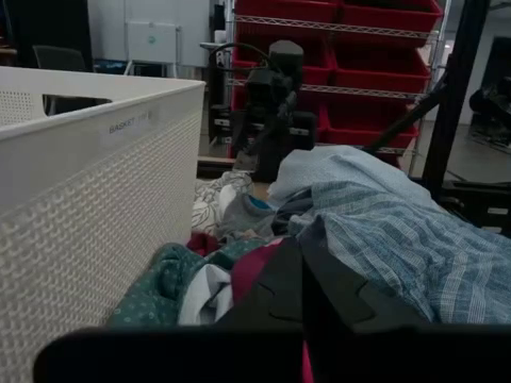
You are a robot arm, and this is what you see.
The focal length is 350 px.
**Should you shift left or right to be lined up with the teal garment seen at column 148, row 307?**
Left.

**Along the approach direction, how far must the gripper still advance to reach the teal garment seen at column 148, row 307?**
6.2 centimetres.

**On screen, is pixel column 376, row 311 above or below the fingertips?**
Below.

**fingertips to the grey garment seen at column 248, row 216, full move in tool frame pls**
Left 4.1 centimetres, down 12.5 centimetres, forward 31.5 centimetres.

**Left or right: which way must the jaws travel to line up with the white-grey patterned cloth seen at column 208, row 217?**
Left.

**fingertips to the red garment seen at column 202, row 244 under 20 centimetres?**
No.

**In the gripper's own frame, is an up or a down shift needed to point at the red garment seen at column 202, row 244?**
Down.

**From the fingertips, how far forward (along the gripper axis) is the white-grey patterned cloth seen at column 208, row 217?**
31.7 centimetres.

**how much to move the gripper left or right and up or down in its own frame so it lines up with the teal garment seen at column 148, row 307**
Left 7.9 centimetres, down 7.0 centimetres.

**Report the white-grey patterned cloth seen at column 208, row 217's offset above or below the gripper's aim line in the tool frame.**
Down 12.8 centimetres.

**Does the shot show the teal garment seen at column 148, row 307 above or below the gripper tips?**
Below.

